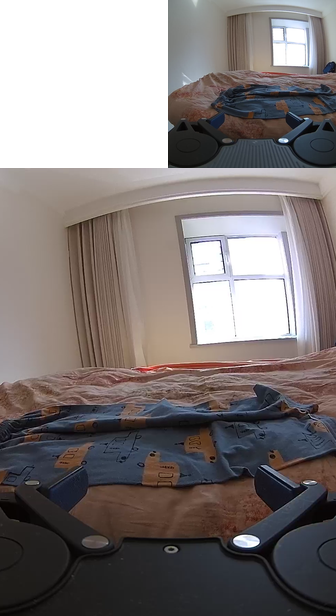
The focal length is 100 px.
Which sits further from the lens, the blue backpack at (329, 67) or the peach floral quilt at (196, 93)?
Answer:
blue backpack
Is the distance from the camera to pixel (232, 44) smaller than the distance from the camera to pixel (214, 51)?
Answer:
No.
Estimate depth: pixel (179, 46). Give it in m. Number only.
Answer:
1.1
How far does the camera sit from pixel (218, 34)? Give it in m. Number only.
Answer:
2.3
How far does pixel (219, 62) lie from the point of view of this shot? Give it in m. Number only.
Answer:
2.4
